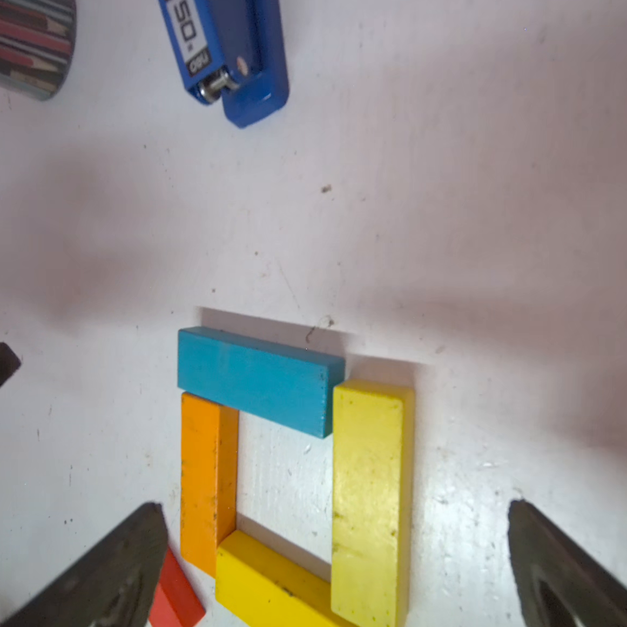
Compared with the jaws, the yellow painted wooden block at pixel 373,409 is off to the right.
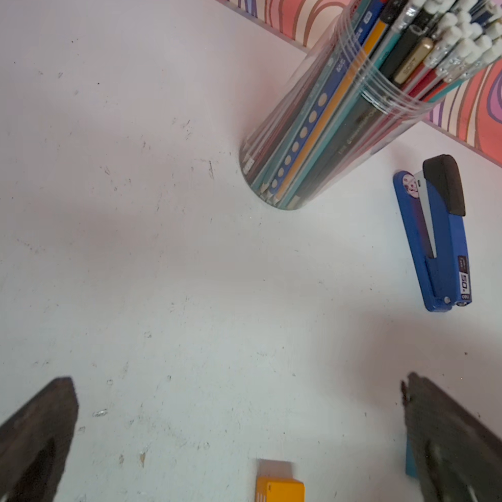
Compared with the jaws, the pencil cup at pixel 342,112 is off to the right.
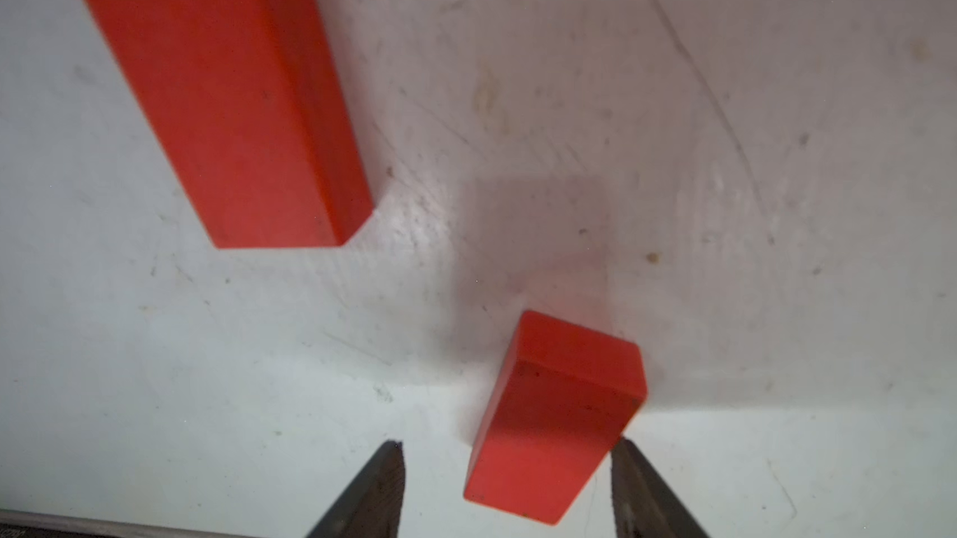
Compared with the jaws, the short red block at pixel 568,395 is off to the right.
